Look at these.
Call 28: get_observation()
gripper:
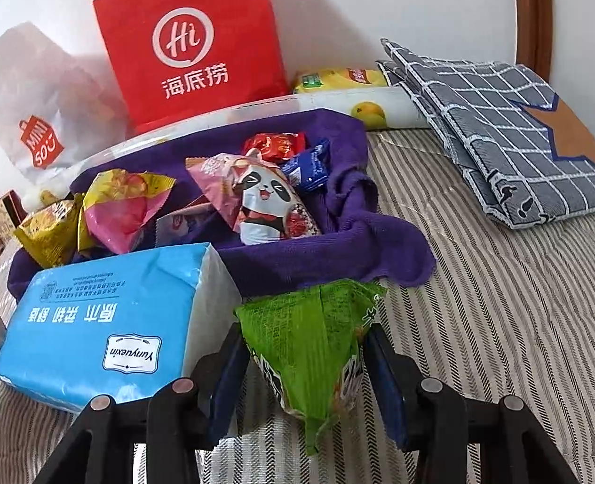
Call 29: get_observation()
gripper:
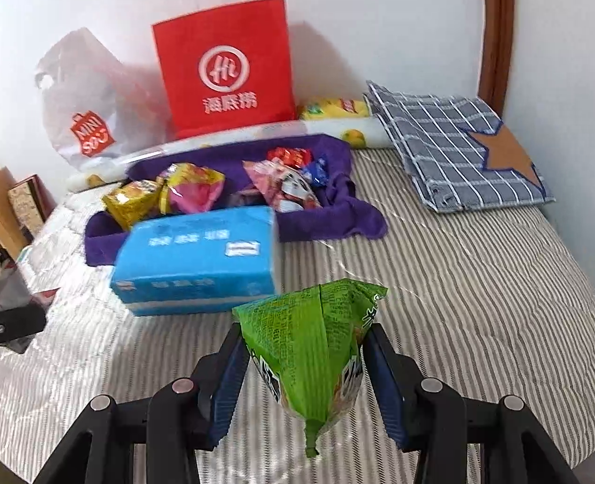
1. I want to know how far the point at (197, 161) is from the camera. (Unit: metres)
0.451 m.
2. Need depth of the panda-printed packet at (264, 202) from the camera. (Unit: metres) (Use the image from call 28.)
0.170 m.
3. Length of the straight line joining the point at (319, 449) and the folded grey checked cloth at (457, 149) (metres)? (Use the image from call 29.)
0.450 m.
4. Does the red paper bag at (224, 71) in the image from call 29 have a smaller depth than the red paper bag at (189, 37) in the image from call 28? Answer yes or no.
No.
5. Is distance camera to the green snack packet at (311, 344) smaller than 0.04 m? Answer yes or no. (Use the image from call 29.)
No.
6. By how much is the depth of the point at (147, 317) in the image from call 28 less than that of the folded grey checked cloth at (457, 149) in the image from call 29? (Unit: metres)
0.299 m.
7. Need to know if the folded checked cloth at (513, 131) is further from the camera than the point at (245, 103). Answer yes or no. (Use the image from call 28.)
No.
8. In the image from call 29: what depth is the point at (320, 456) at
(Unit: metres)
0.162 m.
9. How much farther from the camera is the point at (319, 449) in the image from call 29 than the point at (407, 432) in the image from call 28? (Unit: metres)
0.107 m.
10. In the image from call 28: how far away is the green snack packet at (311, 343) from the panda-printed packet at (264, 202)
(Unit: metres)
0.103 m.
